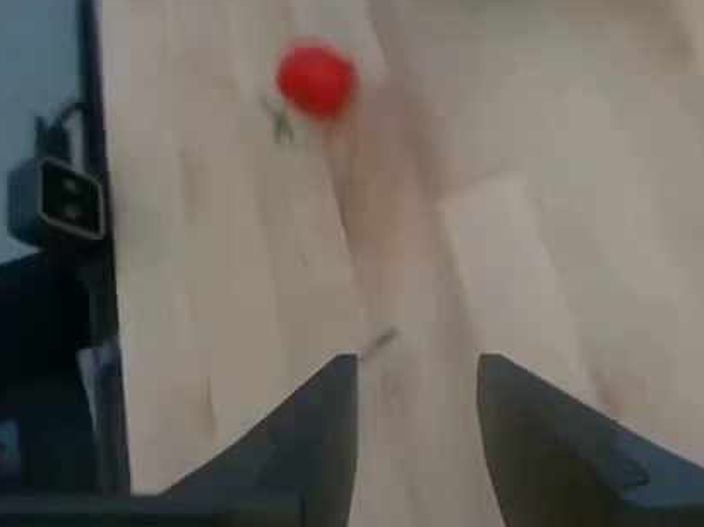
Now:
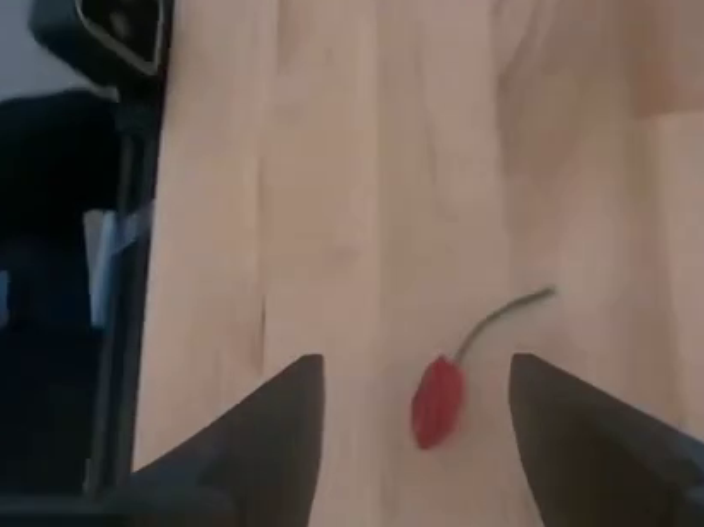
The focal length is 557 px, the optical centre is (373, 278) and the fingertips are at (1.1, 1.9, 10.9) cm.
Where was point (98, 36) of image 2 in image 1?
[56, 224]
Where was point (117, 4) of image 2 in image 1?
[67, 196]
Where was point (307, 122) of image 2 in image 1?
[216, 251]
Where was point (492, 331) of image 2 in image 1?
[365, 369]
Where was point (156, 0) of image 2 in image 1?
[95, 186]
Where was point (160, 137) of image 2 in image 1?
[115, 281]
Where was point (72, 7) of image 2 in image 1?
[36, 210]
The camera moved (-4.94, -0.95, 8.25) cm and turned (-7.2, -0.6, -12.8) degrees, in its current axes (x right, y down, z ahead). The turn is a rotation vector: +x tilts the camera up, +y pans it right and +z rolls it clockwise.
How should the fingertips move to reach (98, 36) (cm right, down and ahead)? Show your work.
Match in image 1: (56, 224)
Lens distortion: small
Without the rotation = (56, 224) rotated by (7.2, 0.6, 12.8) degrees = (83, 83)
Shift in y = 83 − 36 = 47 px
Pixels from centre = 83 − 278 = -195 px
Depth = (focal length × move down − pixels from centre × move ahead) / shift = (557 × (-0.95) − (-195) × 8.25) / 47 = (-529.15 − (-1608.75)) / 47 = 1079.6 / 47 = 23.0 cm
Right of the camera ≈ -11.5 cm
Down from the camera ≈ -10.1 cm
Offset = (right, down, depth) − fingertips = (-11.5, -10.1, 23.0) − (1.1, 1.9, 10.9) = (-12.6, -12.0, 12.1) cm
Between the fingers? no
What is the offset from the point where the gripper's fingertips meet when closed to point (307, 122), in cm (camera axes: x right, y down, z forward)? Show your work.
Match in image 1: (216, 251)
Lens distortion: small
Without the rotation = (216, 251) rotated by (7.2, 0.6, 12.8) degrees = (237, 147)
Shift in x = 237 − 307 = -70 px
Pixels from centre = 237 − 373 = -136 px
Depth = (focal length × move right − pixels from centre × move ahead) / shift = (557 × (-4.94) − (-136) × 8.25) / (-70) = (-2751.58 − (-1122)) / (-70) = -1629.58 / (-70) = 23.3 cm
Right of the camera = (x − centre x) × depth / focal length = (307 − 373) × 23.3 / 557 = -2.8 cm
Down from the camera = (y − centre y) × depth / focal length = (122 − 278) × 23.3 / 557 = -6.5 cm
Offset = (right, down, depth) − fingertips = (-2.8, -6.5, 23.3) − (1.1, 1.9, 10.9) = (-3.9, -8.4, 12.4) cm
Between the fingers? no
